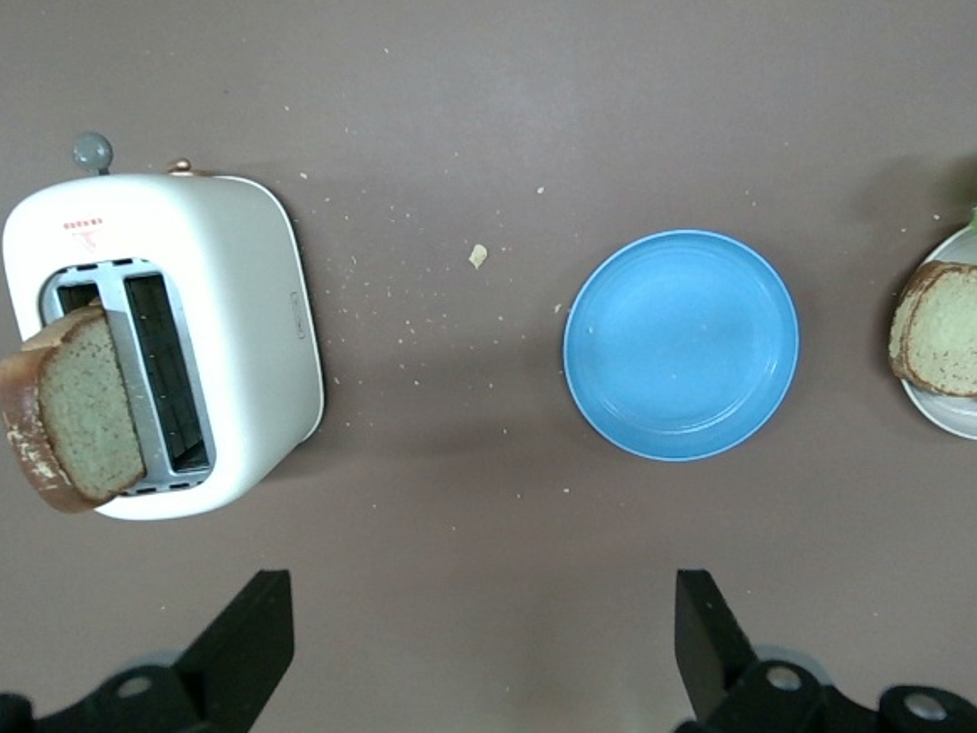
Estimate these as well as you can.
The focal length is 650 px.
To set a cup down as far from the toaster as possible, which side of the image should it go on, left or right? right
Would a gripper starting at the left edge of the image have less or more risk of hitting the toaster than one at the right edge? more
